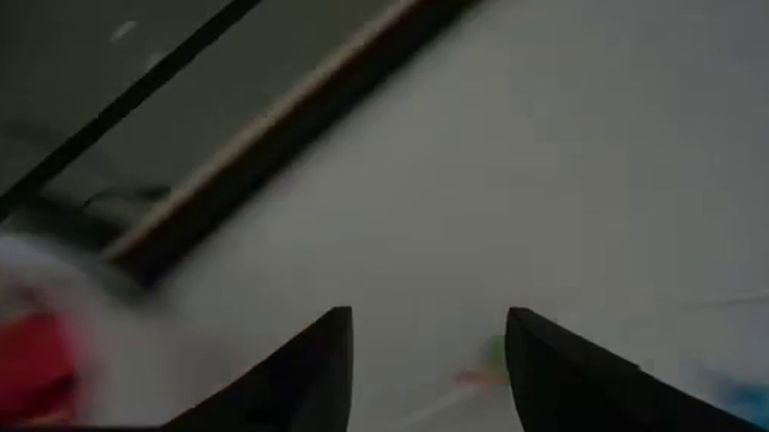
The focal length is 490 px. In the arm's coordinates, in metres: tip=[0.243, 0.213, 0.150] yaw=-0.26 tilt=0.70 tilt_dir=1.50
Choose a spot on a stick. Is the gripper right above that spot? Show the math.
Stick: at (487, 367)
Where the gripper would land: (459, 384)
Gap right in the image ≈ 0.014 m
Gap up in the image ≈ 0.008 m
Image right, in the arm's axes = (cos(yaw), sin(yaw)) = (cos(-0.26), sin(-0.26)) = (0.966, -0.257)
Image up, in the arm's axes = (-sin(yaw), cos(yaw)) = (0.257, 0.966)
Move = gap right × image right + gap up × image up = 0.014 × (0.966, -0.257) + 0.008 × (0.257, 0.966) = (0.016, 0.004) m
New position = tip + move = (0.243, 0.213) + (0.016, 0.004) = (0.259, 0.217) m
Length of the move = √(0.016² + 0.004²) = 0.016 m
Lined up (within 0.02 m)? 0.016 < 0.02, so yes
